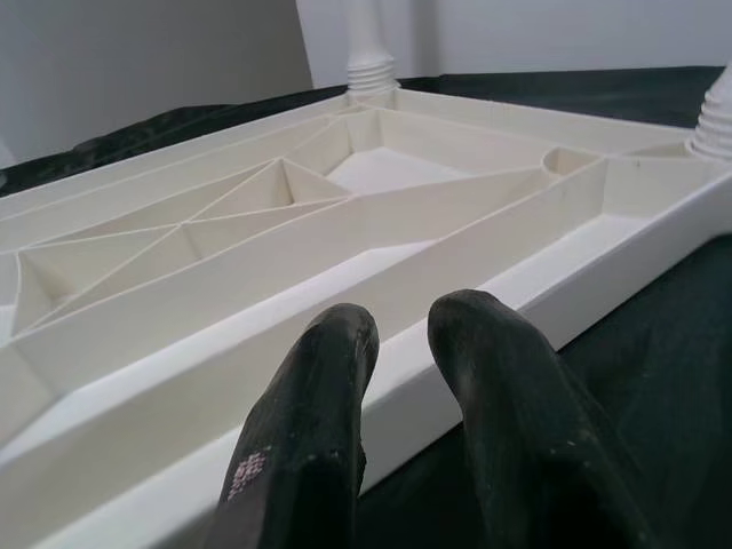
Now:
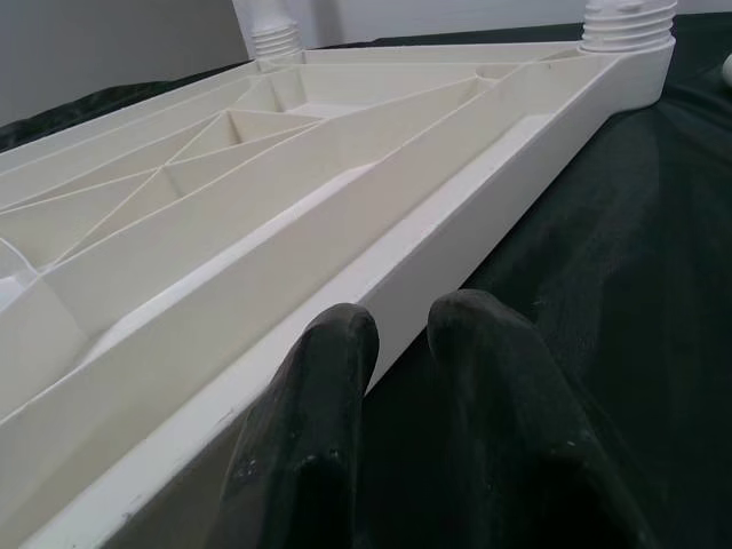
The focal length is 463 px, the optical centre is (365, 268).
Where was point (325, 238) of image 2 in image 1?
[404, 298]
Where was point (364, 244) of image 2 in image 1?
hidden
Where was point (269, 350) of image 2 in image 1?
hidden
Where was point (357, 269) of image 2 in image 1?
hidden
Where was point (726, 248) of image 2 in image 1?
out of view
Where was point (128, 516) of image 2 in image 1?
out of view
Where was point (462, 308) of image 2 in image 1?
on the gripper
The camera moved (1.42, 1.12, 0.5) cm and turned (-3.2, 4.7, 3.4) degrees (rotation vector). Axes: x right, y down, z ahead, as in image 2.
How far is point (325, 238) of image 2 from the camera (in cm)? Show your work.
Same point in image 1: (404, 298)
Lens distortion: small
Corrected for the turn = (404, 298) rotated by (3.2, -4.7, -3.4) degrees = (367, 271)
Shift in x = 367 - 325 = 42 px
Pixels from centre = 367 - 365 = 2 px
Depth = (focal length * move right - pixels from centre * move ahead) / shift = (463 * 1.42 - 2 * 0.5) / 42 = (657.46 - 1) / 42 = 656.46 / 42 = 15.6 cm
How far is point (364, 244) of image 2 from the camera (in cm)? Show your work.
Same point in image 1: hidden, so can't triangulate
Depth ≈ 17.0 cm
